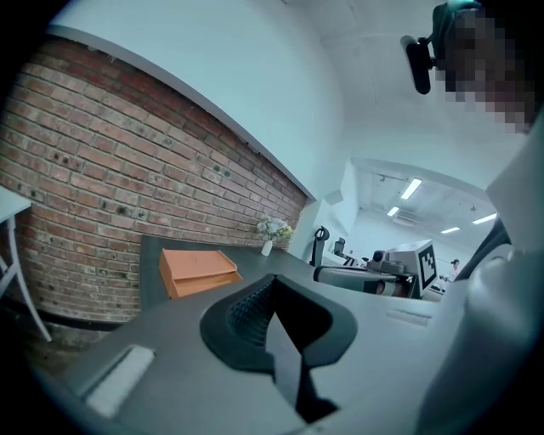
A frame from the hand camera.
Q1. What is the distance between the camera and the point near (x=197, y=268)? (Unit: mm)
A1. 362 mm

Q2. Checking: how far is the surface at (x=274, y=190) from the point near (x=197, y=268)? (Unit: mm)
A2. 829 mm

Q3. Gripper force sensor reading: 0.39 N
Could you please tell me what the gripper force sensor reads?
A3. The gripper force sensor reads 0.39 N.

Q4. From the camera's point of view, is the surface at (x=362, y=204) or the surface at (x=166, y=207) farther away?
A4. The surface at (x=362, y=204)

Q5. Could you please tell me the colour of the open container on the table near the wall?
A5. Orange-brown

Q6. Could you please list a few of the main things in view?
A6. Brick wall, vase of flowers, table, gripper

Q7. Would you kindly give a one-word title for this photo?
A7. Workspace

